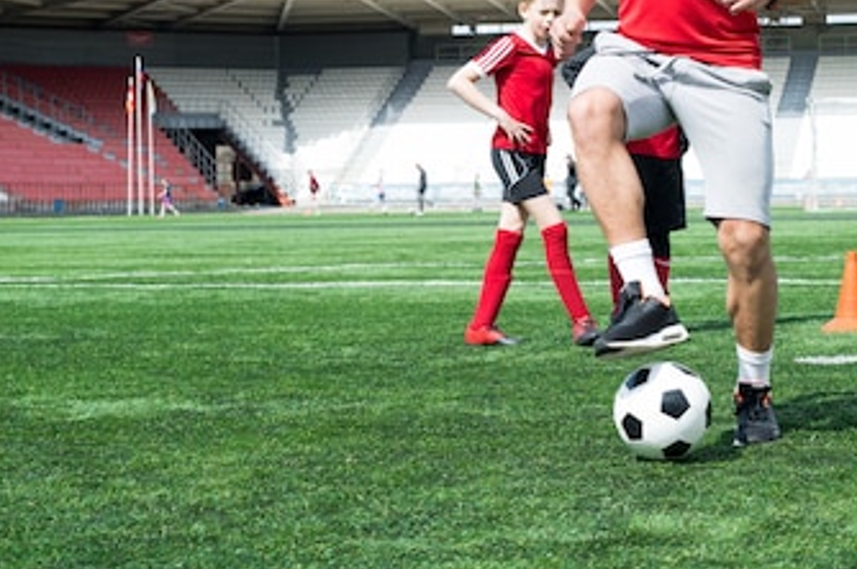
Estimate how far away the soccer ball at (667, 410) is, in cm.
442.6
